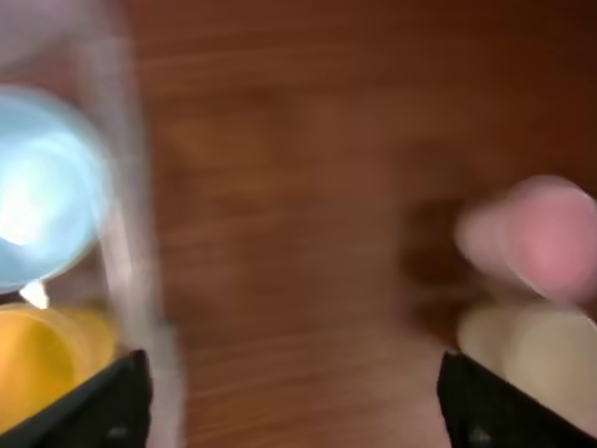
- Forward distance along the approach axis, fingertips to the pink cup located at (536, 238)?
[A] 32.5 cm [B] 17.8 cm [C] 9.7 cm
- B
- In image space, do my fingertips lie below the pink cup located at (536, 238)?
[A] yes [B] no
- A
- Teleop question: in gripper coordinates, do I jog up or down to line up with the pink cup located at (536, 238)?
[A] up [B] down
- B
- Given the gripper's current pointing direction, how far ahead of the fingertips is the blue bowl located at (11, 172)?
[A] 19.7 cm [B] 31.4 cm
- A
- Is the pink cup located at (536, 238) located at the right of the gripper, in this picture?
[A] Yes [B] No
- A
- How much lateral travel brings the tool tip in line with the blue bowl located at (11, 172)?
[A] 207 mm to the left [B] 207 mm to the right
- A
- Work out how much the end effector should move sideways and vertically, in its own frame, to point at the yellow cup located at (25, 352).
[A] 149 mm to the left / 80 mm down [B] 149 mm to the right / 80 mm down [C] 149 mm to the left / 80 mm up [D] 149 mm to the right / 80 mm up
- A
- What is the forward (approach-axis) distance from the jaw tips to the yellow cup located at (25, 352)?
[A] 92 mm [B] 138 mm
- A
